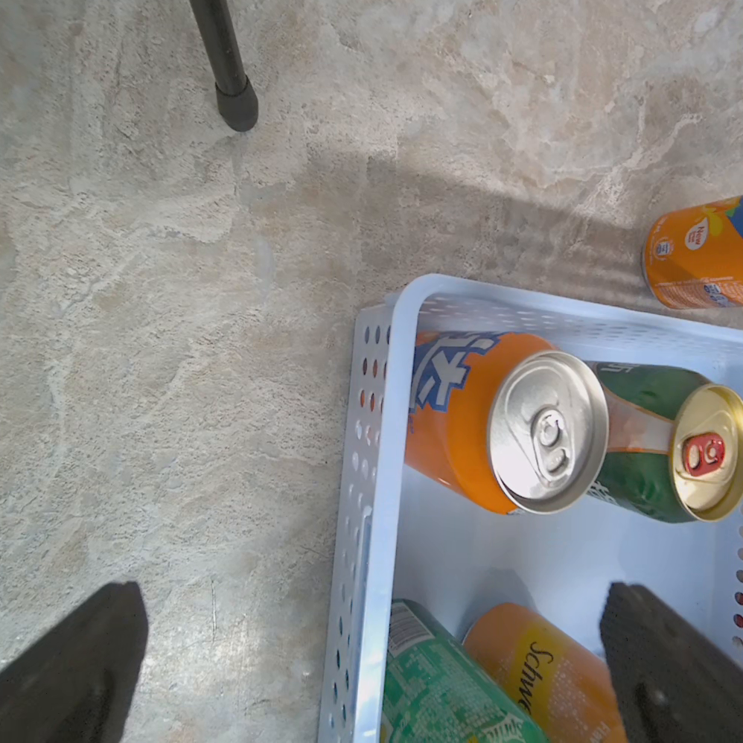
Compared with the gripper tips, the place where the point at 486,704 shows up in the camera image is lower.
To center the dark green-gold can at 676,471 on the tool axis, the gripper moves 4.8 inches right and 2.2 inches down.
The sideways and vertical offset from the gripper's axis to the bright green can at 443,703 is 1.1 inches right and 5.0 inches down.
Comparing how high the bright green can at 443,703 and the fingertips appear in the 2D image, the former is lower.
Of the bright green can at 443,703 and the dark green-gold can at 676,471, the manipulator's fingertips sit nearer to the bright green can.
